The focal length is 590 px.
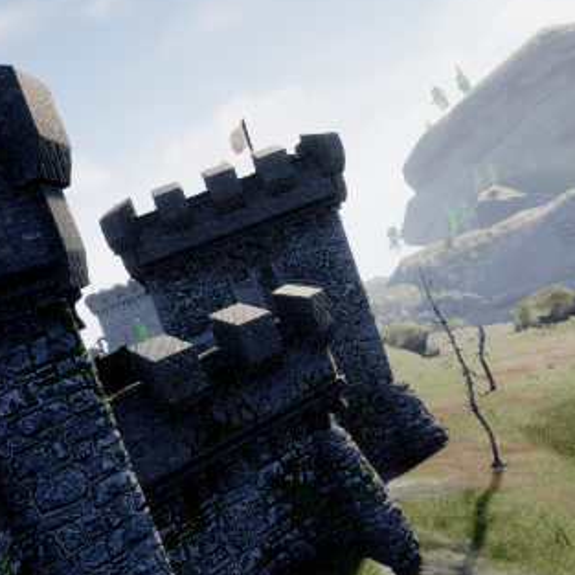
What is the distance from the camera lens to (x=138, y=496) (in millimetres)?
10220

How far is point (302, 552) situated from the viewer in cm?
1876

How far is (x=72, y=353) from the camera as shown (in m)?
9.93

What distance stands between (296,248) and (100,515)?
815 inches

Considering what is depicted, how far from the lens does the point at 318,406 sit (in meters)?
19.9

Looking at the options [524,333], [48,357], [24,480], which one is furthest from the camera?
[524,333]

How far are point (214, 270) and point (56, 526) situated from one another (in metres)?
19.8

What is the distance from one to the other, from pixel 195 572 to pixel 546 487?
45.1 feet

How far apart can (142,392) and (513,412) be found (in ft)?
69.2

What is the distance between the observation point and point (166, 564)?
10312 millimetres

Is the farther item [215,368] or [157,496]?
[215,368]

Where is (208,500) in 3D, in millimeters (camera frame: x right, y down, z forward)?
(-2406, 6402, 16875)

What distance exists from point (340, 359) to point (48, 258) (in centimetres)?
2153

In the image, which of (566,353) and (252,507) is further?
(566,353)

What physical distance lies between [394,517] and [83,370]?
13.6 m

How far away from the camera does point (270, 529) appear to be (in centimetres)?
1813

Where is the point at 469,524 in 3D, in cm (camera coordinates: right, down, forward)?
(619, 839, 2122)

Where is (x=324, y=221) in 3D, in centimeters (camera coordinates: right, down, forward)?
(147, -301, 2937)

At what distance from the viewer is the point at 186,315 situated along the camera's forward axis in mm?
28023

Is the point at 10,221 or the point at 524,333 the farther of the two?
the point at 524,333

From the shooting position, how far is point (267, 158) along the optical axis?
28.0m

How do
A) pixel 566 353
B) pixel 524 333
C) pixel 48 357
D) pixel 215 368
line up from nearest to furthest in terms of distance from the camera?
pixel 48 357
pixel 215 368
pixel 566 353
pixel 524 333

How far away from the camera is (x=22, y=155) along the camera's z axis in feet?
30.4
